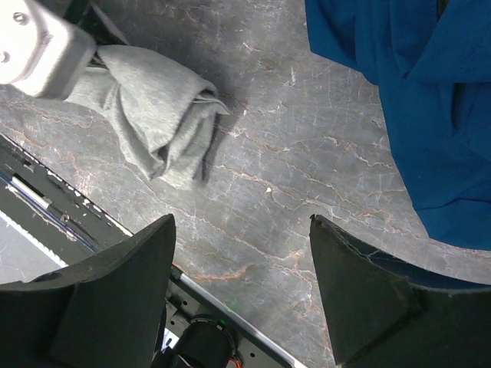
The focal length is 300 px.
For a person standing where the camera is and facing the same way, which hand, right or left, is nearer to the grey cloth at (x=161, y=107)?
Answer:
left
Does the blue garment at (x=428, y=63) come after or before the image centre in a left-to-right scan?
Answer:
after
